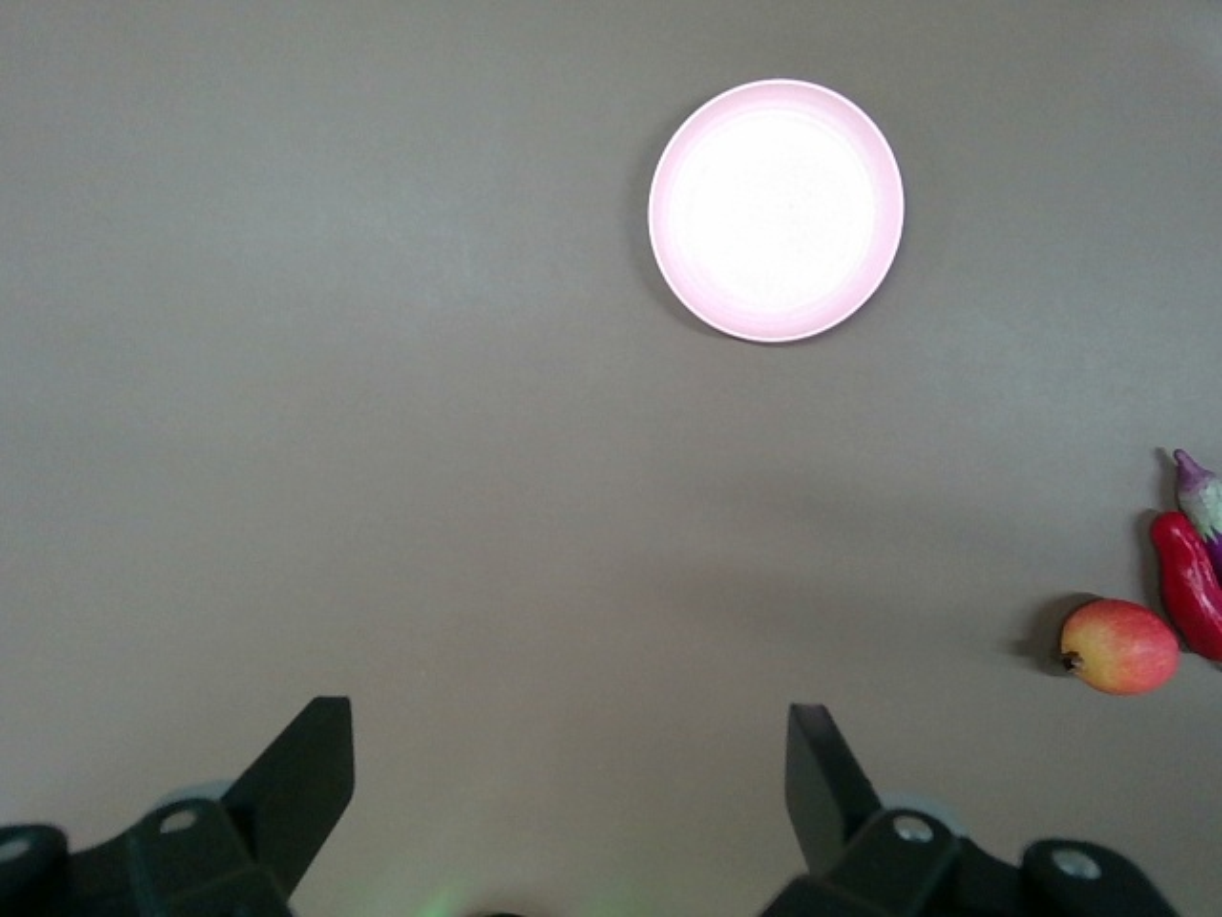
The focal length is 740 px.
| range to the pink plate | 0.597 m |
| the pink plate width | 0.201 m |
